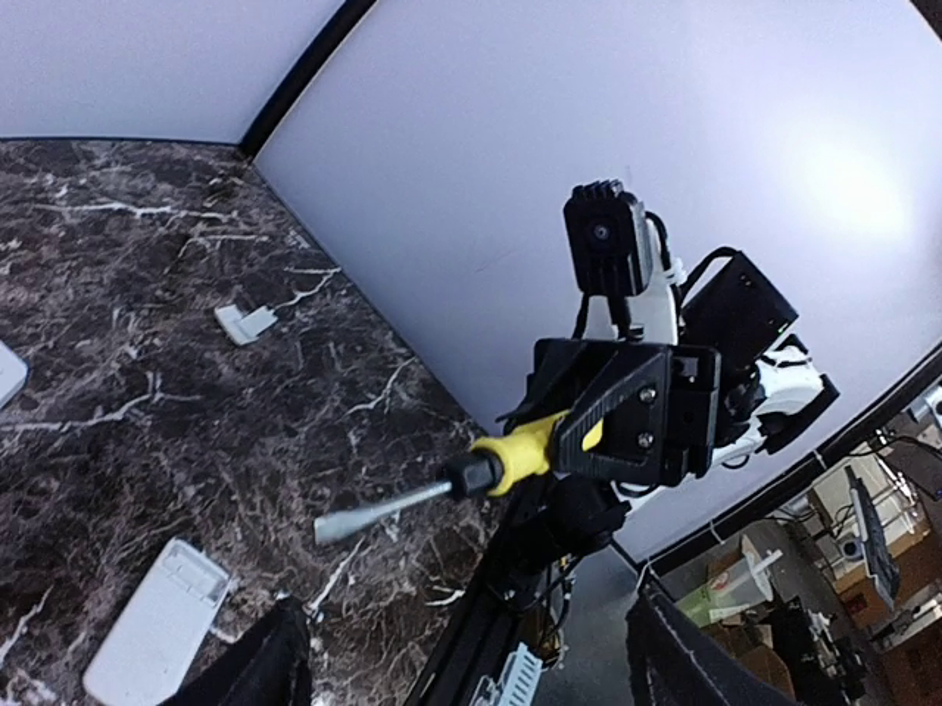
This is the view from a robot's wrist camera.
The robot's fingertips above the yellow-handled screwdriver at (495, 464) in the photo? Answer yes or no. No.
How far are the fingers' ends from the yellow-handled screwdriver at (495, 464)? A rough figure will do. About 65 mm from the yellow-handled screwdriver at (495, 464).
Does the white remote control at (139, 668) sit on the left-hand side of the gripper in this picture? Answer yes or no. yes
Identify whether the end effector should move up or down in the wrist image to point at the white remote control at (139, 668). In the picture, down.
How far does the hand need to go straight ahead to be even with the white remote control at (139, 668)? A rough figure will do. About 60 mm along the axis.
